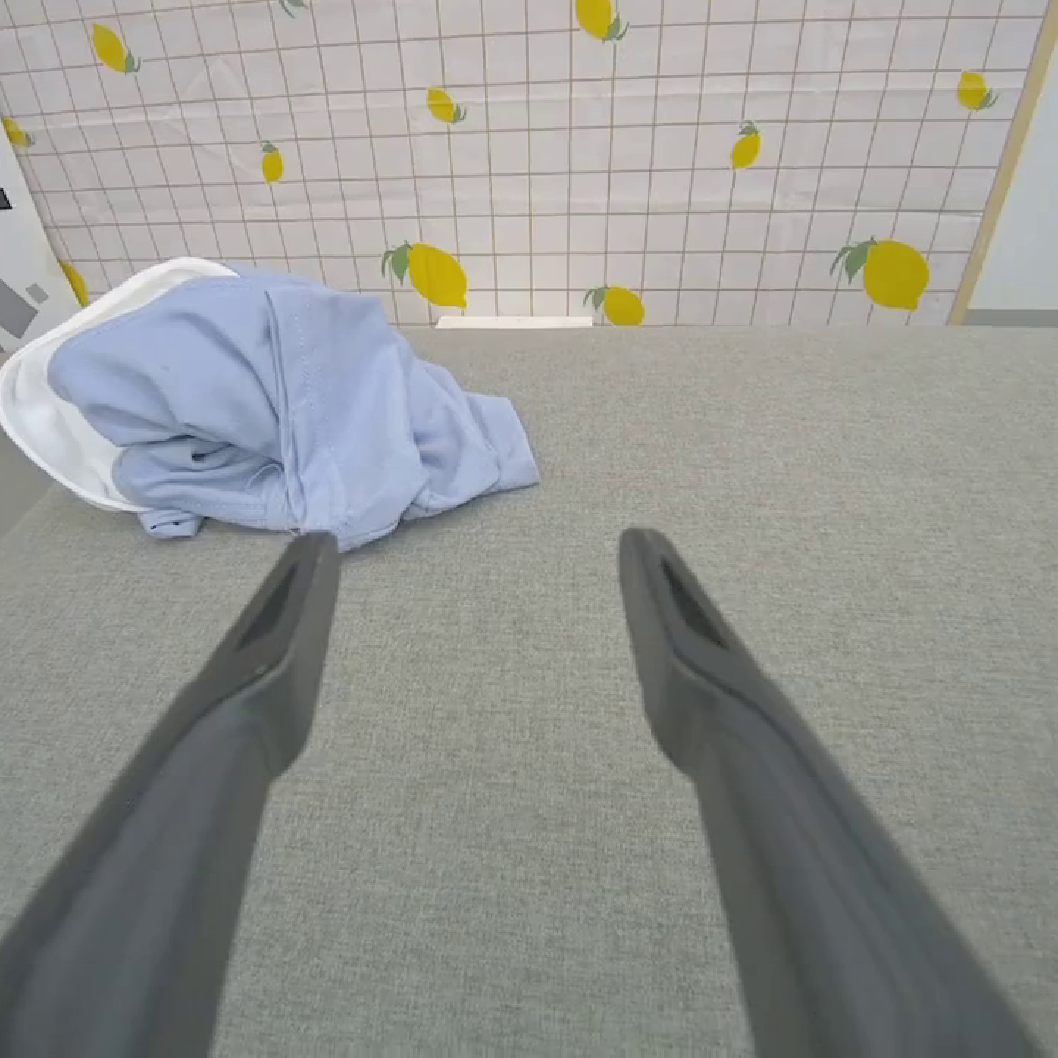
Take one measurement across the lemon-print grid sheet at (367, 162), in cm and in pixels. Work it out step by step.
Real size ~ 122.9 cm
Edge pixels: (22, 162), (999, 162)
Apparent size = 999 - 22 = 977 px
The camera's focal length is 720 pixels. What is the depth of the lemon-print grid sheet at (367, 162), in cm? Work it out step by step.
Distance = focal length * real size / apparent size = 720 * 122.9 / 977 = 90.6 cm
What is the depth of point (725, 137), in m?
0.829
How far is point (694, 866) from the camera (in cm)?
20.6
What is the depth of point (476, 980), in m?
0.193
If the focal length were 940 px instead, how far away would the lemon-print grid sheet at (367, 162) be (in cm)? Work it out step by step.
Distance = focal length * real size / apparent size = 940 * 122.9 / 977 = 118.2 cm
